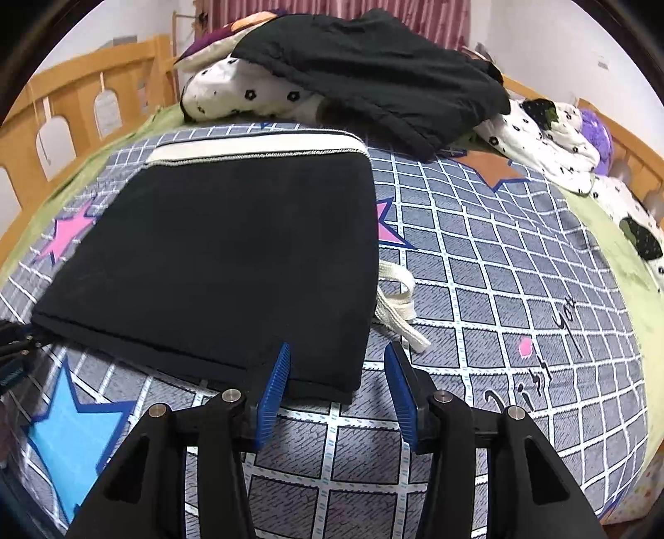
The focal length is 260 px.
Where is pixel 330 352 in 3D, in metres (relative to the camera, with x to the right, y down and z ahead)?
(-0.003, 0.035, 0.125)

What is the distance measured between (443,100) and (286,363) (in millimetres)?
446

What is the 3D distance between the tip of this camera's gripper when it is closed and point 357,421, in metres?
0.045

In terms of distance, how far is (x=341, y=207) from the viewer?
17.2cm

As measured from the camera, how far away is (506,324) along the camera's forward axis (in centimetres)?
18.2

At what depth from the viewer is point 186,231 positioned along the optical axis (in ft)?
0.546

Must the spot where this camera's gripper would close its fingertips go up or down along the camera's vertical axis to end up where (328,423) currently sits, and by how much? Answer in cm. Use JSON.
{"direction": "down", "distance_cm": 4.3}

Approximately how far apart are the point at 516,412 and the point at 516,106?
1.127m

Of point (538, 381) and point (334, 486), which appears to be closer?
point (334, 486)

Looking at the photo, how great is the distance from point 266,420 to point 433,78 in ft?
1.607

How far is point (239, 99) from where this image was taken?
418 mm

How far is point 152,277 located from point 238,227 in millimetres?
70

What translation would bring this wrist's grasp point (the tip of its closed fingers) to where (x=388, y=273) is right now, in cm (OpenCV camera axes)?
(3.3, -4.3, 3.7)

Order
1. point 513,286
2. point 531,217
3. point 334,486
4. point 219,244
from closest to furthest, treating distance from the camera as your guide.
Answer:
1. point 334,486
2. point 219,244
3. point 513,286
4. point 531,217

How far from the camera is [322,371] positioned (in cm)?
12.1

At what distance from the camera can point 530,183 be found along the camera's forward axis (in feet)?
1.129

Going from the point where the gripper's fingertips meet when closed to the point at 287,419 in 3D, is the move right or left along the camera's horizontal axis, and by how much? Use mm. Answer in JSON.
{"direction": "left", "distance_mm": 29}

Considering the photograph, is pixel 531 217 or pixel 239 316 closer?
pixel 239 316

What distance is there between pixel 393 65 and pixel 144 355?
1.618ft

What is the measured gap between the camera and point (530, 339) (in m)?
0.172

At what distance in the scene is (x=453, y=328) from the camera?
6.96 inches

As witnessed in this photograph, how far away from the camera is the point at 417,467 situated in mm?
111

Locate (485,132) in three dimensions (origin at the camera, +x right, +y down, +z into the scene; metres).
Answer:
(0.368, -0.372, 0.472)

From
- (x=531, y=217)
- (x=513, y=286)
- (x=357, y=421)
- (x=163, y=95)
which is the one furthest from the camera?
(x=163, y=95)

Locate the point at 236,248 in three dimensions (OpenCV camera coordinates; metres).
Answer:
(-0.064, -0.022, 0.155)

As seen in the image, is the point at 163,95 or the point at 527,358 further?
the point at 163,95

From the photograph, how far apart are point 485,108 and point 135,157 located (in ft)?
2.333
